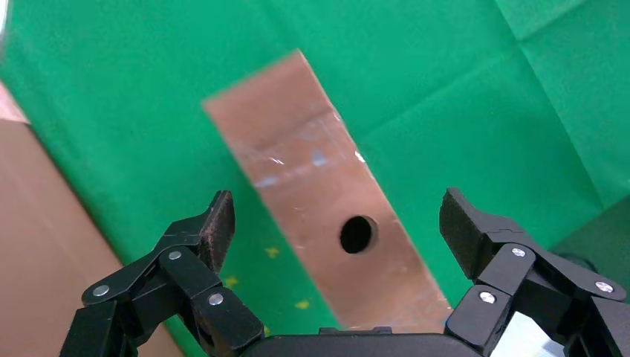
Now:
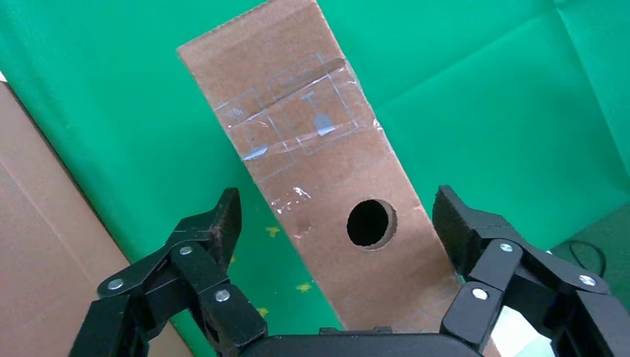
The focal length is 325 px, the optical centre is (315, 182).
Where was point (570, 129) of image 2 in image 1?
[540, 150]
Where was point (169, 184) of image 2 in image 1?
[173, 211]
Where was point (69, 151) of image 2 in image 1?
[82, 182]
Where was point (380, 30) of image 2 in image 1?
[362, 67]
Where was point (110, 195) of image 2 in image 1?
[119, 222]
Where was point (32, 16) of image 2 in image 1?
[54, 65]
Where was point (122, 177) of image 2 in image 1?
[130, 205]
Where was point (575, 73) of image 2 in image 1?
[539, 100]
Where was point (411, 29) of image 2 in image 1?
[390, 66]
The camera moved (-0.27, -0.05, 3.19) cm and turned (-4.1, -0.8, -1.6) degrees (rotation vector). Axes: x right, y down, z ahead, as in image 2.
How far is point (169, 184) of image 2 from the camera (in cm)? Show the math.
In image 1: (173, 211)
Lens distortion: small
Corrected for the turn = (173, 211) rotated by (4.1, 0.8, 1.6) degrees = (178, 184)
Disparity in x = 178 - 169 = 9 px, too small to triangulate
Depth by eye ≈ 34.3 cm
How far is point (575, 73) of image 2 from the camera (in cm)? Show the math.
In image 1: (539, 100)
Lens distortion: small
Corrected for the turn = (539, 100) rotated by (4.1, 0.8, 1.6) degrees = (553, 80)
Disparity in x = 553 - 575 = -22 px
Pixels from centre = 553 - 315 = 238 px
Depth = (focal length × move right - pixels from centre × move ahead) / disparity = (325 × (-0.27) - 238 × 3.19) / (-22) = (-87.75 - 759.22) / (-22) = -846.97 / (-22) = 38.5 cm
